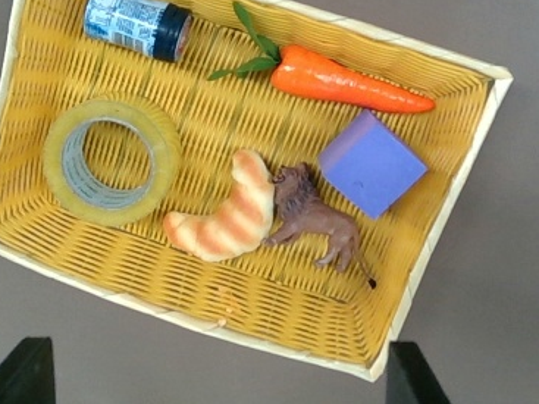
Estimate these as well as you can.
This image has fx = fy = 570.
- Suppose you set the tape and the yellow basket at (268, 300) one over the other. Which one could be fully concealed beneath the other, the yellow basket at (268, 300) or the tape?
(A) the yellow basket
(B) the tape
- B
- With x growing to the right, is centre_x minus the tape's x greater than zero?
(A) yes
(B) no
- A
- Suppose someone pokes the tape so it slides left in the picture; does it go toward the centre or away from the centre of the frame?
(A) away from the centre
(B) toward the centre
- A
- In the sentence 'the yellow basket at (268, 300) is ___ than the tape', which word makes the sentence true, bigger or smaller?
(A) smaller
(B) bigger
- B
